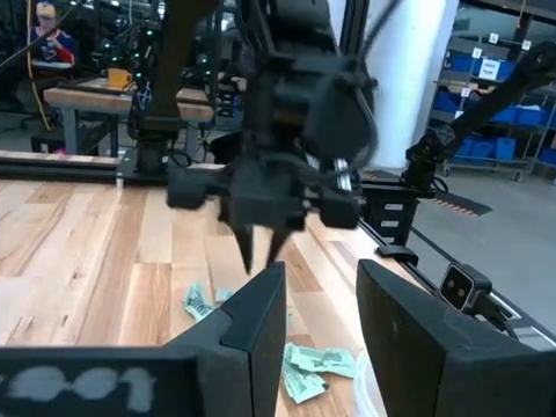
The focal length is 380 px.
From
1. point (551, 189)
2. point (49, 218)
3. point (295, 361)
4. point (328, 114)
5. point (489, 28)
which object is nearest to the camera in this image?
point (328, 114)

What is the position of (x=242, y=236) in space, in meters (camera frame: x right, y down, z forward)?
(-0.037, 0.030, 0.397)

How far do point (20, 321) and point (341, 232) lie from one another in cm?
45.7

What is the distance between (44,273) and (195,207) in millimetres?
191

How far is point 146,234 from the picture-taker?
540 millimetres

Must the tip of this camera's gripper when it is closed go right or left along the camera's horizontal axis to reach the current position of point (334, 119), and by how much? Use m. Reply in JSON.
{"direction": "right", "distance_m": 0.028}

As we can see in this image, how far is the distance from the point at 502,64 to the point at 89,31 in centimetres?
435.5

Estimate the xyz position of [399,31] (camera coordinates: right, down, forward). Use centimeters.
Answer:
(121.4, -177.0, 371.1)

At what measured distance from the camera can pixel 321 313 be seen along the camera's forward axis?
416 mm

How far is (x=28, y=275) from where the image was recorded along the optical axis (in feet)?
1.35

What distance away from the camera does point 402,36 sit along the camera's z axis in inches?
146.48

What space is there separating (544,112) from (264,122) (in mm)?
5741

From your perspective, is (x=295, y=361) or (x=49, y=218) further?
(x=49, y=218)

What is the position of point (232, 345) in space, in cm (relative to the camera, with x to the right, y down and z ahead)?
(-0.7, 2.2, 6.0)

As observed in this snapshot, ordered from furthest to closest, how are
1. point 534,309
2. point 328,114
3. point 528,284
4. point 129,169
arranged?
point 528,284, point 534,309, point 129,169, point 328,114

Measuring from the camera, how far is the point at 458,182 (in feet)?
15.39

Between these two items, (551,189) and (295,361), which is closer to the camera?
(295,361)

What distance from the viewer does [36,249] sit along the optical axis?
0.46m

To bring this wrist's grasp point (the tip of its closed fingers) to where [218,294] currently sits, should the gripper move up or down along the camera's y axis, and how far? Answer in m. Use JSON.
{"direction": "down", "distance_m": 0.077}

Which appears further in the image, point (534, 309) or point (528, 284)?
point (528, 284)

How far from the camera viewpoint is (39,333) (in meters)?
0.34

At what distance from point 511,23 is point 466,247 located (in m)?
3.16

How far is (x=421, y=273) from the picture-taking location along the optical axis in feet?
1.74

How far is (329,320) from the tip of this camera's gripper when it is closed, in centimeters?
31.7

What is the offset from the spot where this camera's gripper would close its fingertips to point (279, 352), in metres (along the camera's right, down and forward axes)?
(-0.014, 0.013, -0.023)

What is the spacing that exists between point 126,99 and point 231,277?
170.5 centimetres

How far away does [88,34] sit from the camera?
3.23 metres
